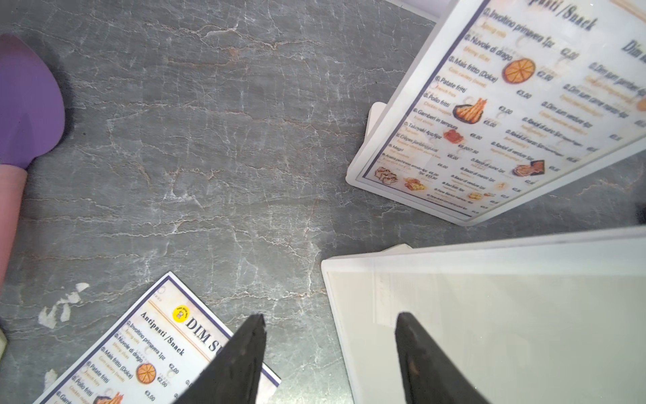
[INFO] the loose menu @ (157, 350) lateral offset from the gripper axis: 14.5 centimeters left
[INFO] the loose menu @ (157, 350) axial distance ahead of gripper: 5.6 centimeters
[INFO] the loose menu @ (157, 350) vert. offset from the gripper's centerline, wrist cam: 10.8 centimeters down
